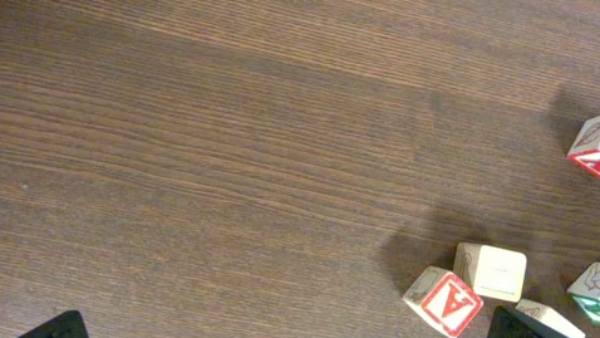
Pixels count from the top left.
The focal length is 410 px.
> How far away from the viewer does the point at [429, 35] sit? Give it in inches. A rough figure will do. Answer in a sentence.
The depth of the point at [429, 35] is 12 in.
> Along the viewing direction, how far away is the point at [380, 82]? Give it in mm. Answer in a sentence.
Measured from the camera, the point at [380, 82] is 293 mm away.
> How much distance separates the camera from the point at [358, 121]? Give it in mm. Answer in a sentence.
The z-distance from the camera to the point at [358, 121] is 287 mm.
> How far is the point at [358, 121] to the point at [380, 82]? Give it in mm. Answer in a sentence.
The point at [358, 121] and the point at [380, 82] are 33 mm apart.
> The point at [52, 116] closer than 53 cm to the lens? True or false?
true
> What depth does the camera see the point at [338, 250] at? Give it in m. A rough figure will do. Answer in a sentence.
In camera coordinates, the point at [338, 250] has a depth of 0.27 m.
